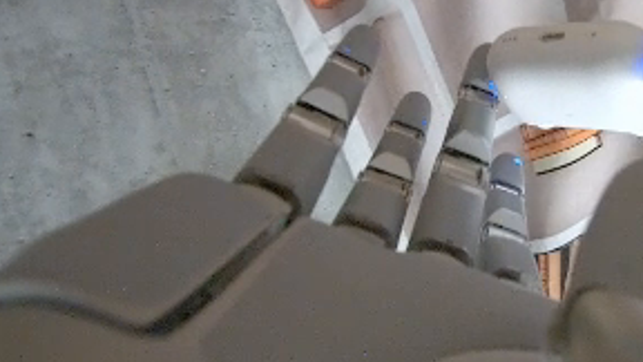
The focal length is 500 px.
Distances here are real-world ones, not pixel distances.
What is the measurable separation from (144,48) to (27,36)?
0.10m

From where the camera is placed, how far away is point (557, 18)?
0.50 m

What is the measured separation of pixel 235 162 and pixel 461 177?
0.56 m

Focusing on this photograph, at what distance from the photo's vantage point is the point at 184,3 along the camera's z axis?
0.65 m

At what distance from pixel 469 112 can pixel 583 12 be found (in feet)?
1.40

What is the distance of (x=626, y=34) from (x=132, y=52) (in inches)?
22.07

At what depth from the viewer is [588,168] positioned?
53.1 cm

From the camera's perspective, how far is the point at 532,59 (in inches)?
5.39

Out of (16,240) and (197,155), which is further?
(197,155)

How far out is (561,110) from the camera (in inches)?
5.44

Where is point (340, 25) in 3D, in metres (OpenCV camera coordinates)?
(0.028, -0.191, 0.676)

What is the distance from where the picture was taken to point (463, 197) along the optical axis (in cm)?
12.9

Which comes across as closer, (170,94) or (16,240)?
(16,240)

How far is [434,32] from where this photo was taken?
59.1cm

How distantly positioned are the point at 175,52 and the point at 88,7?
0.09m

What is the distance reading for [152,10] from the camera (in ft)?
2.04

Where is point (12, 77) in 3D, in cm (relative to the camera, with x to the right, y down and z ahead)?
(-24.4, -8.4, 52.0)

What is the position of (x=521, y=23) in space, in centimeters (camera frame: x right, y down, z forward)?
(22.7, -16.9, 53.2)

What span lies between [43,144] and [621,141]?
56.4 cm

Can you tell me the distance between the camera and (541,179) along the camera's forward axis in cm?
57.4
